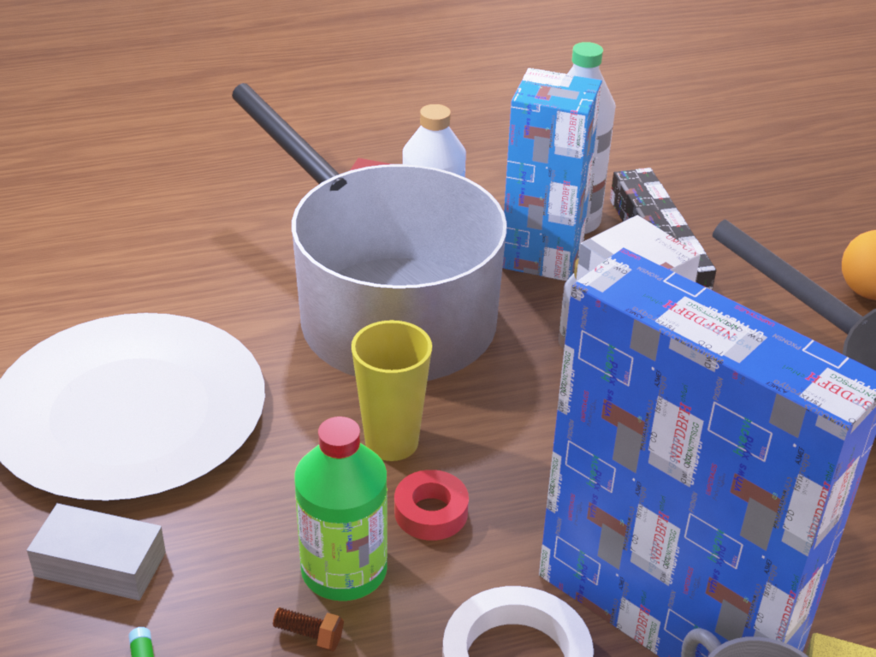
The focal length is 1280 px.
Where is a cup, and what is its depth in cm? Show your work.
Position in the image: (392, 390)
Opposite edges: (391, 321), (391, 460)
Apparent span = 460 - 321 = 139 px
Actual span ≈ 12.3 cm
Depth = focal length * actual span / apparent span = 1280 * 12.3 / 139 = 113.3 cm
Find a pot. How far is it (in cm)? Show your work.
Position in the image: (391, 248)
Opposite edges: (307, 342), (384, 165)
Apparent span = sqrt((384 - 307)^2 + (342 - 165)^2) = 193 px
Actual span ≈ 19.7 cm
Depth = focal length * actual span / apparent span = 1280 * 19.7 / 193 = 130.7 cm
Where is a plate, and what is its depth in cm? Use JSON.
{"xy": [127, 405], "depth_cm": 115.3}
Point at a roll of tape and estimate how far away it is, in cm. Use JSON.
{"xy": [434, 519], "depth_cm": 103.6}
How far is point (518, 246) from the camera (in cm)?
130.8
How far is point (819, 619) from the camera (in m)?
0.991
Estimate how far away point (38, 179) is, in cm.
144.2
